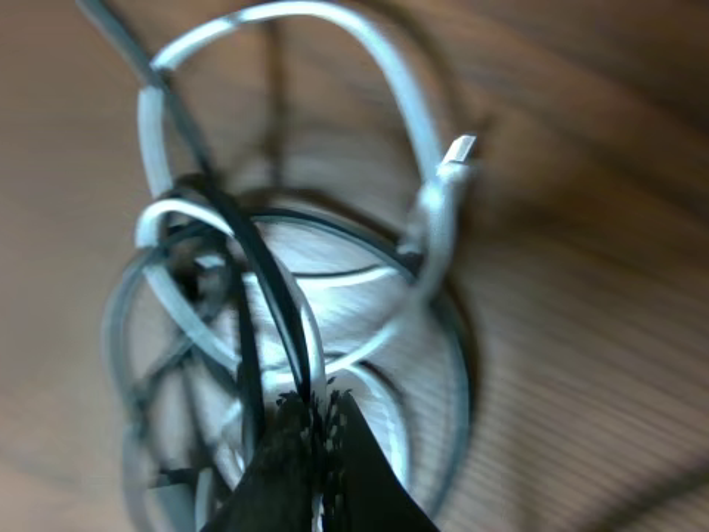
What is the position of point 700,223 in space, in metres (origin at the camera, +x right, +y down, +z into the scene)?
(0.076, -0.009, 0.113)

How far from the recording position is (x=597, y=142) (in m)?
0.114

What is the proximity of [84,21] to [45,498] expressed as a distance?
0.200 m

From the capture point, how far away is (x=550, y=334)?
0.419 ft

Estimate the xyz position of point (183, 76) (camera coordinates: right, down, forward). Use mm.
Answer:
(-50, -56, 135)

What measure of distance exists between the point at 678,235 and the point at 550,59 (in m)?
0.049

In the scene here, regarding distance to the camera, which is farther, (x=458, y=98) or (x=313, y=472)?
(x=458, y=98)

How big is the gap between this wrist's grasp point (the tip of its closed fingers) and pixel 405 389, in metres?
0.053

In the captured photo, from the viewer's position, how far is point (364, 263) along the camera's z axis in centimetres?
13.6

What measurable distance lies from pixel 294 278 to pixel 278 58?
0.061m

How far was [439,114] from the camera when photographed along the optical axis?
121 millimetres

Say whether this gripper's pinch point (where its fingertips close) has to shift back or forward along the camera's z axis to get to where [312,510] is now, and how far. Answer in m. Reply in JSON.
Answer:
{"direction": "back", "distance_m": 0.035}

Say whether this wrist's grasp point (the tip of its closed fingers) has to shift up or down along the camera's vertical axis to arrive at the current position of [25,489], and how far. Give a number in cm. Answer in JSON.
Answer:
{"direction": "down", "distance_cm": 6.9}

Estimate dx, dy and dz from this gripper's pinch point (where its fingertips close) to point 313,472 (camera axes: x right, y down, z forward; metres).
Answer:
(0.004, -0.005, -0.026)

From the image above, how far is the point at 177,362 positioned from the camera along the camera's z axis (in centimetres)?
16.2

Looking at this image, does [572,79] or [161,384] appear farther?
[161,384]

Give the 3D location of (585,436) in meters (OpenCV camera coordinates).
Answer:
(0.060, 0.045, 0.132)

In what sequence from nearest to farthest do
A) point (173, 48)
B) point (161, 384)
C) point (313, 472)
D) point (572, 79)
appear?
point (313, 472) < point (572, 79) < point (173, 48) < point (161, 384)

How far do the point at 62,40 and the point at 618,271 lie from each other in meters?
0.173

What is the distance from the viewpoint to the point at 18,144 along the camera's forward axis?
15.7 cm

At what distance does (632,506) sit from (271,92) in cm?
14.7

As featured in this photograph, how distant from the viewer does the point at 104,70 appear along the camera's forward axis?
0.464 ft

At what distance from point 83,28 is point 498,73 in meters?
0.123

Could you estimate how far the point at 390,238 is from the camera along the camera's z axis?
132 mm

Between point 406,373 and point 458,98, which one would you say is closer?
point 458,98

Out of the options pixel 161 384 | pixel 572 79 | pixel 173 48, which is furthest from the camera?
pixel 161 384

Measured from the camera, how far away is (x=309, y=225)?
5.39 inches
